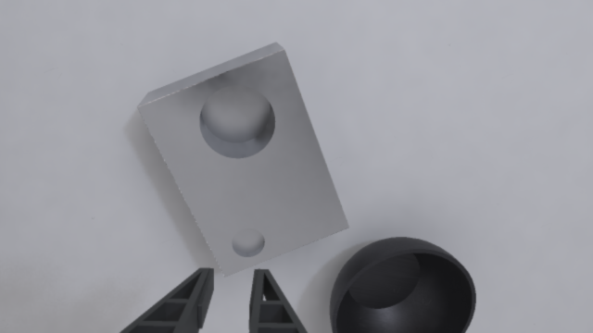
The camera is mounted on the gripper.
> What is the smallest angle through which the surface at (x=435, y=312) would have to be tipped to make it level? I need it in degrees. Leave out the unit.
63
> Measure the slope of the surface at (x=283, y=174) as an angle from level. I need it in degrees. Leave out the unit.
0
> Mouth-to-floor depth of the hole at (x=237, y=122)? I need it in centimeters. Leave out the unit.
4
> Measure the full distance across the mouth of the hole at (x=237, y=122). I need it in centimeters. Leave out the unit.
5
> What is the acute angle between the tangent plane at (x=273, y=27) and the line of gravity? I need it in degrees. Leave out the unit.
90
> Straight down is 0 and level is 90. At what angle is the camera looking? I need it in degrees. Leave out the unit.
22
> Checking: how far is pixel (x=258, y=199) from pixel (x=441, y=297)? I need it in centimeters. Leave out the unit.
20
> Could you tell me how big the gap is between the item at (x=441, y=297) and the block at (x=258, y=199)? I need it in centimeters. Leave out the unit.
3
